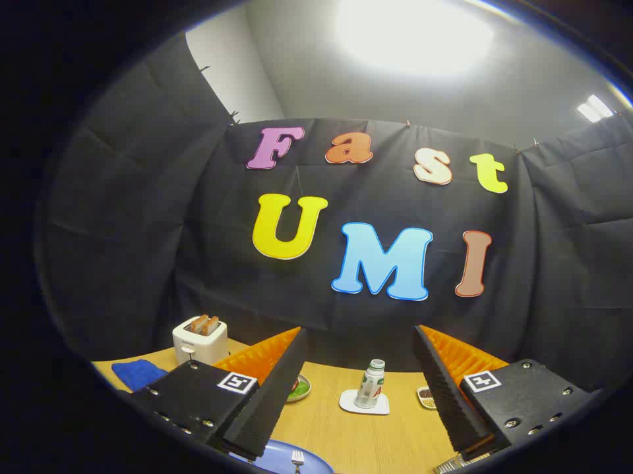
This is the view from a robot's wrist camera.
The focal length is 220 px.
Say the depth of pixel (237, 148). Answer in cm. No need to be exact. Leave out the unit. 105
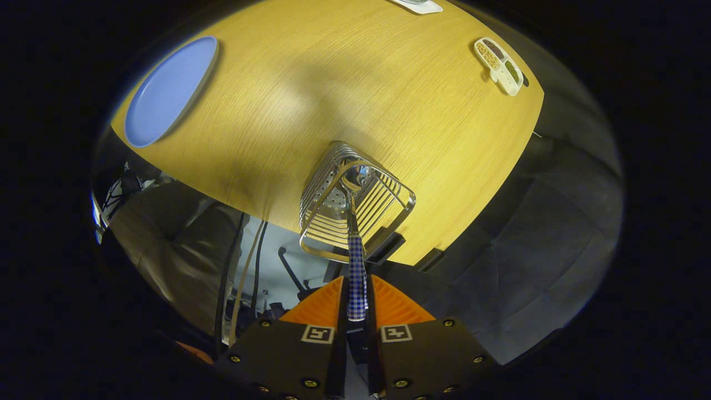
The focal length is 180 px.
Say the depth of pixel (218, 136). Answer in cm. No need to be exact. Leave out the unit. 15
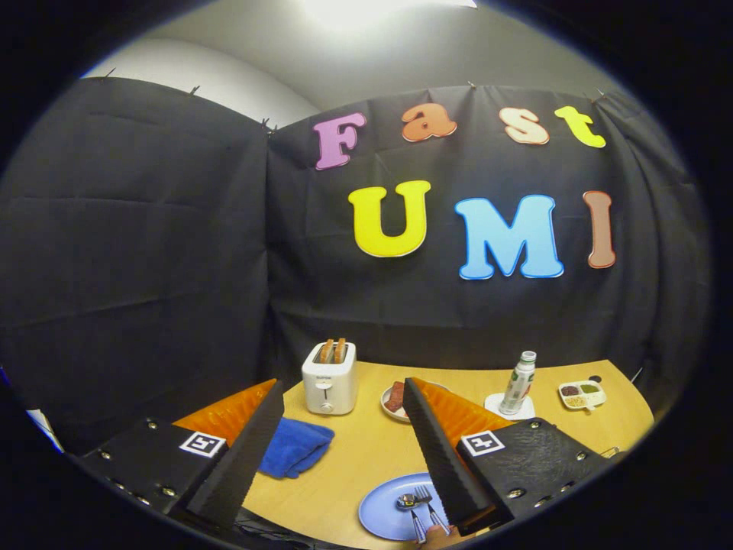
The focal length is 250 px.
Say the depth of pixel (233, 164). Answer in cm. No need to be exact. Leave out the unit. 87
